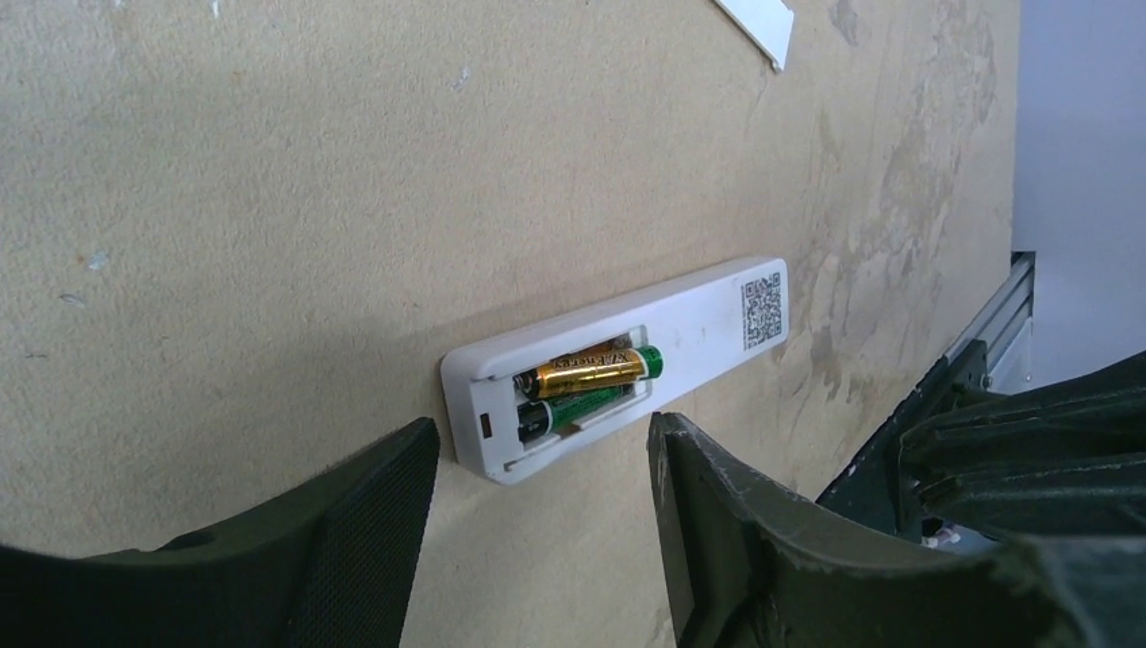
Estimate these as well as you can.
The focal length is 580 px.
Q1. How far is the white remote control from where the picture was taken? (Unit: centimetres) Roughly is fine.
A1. Roughly 20 cm.

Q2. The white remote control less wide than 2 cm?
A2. No.

